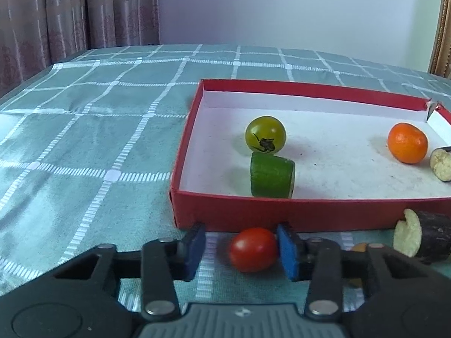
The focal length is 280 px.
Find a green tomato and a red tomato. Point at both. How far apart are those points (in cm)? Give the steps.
Green tomato: pixel (265, 135), depth: about 22.8 cm
Red tomato: pixel (253, 249), depth: about 13.5 cm
Offset across the image: about 6.7 cm
Depth offset = 22.8 - 13.5 = 9.3 cm
Straight-line distance = sqrt(offset across the image^2 + depth offset^2) = sqrt(6.7^2 + 9.3^2) = 11.5 cm
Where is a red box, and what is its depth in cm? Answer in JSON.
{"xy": [381, 213], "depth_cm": 16.4}
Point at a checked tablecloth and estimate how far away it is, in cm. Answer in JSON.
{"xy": [63, 148], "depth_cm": 23.8}
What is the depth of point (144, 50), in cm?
57.1
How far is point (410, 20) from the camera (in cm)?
86.9
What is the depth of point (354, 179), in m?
0.226
